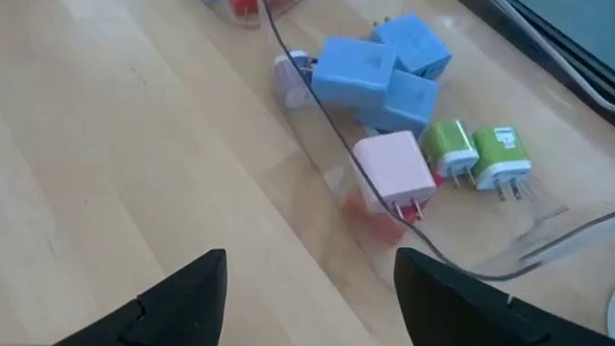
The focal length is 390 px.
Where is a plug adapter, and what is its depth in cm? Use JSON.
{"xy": [502, 169], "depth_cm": 28.0}
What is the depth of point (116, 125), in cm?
32.9
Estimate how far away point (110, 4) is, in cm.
38.6
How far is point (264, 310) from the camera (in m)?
0.273
